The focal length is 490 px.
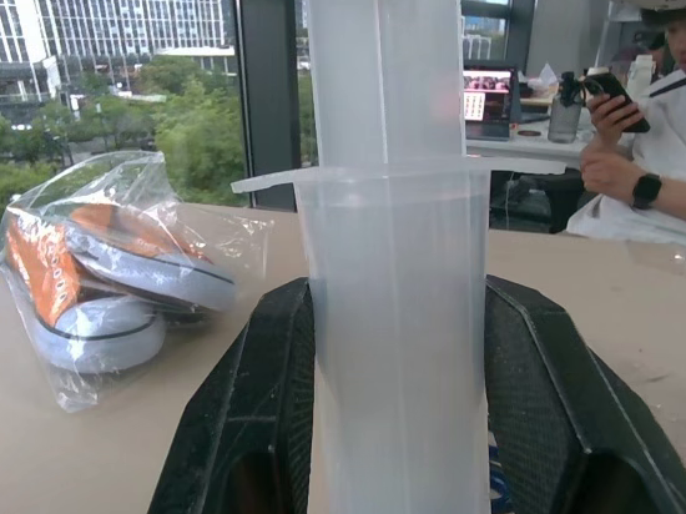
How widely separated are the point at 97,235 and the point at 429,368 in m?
0.41

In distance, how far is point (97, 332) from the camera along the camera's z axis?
0.36 m

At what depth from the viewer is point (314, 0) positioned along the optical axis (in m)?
0.09

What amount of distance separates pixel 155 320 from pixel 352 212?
1.114ft

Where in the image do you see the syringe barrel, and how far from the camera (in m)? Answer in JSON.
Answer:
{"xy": [393, 339], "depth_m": 0.090}

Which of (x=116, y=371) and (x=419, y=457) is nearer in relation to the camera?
(x=419, y=457)

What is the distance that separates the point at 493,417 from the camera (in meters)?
0.09

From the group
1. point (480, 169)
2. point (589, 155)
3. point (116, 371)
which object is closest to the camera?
point (480, 169)

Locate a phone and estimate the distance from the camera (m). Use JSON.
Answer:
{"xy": [616, 99], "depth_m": 0.888}

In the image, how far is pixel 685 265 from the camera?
0.56 m

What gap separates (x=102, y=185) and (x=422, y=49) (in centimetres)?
45.5

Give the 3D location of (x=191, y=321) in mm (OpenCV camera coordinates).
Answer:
(-125, 53, 409)

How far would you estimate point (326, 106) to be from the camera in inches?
3.61

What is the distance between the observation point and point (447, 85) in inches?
3.65

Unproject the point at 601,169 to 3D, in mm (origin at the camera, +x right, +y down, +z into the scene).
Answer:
(500, -171, 943)

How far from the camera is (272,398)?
64 millimetres

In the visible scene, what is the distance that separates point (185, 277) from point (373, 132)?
1.059 feet

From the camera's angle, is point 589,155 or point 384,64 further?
point 589,155

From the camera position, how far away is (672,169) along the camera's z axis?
0.99m
